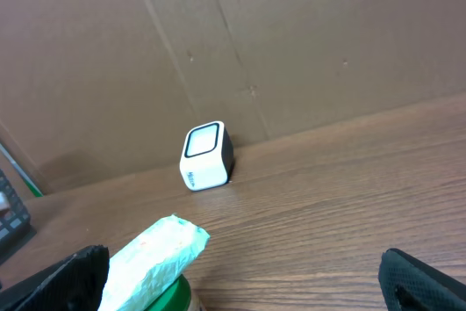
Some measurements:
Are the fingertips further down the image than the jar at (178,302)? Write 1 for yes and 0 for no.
0
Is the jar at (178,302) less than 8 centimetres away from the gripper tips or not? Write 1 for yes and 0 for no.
0
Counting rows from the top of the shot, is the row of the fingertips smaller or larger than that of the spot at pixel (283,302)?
smaller
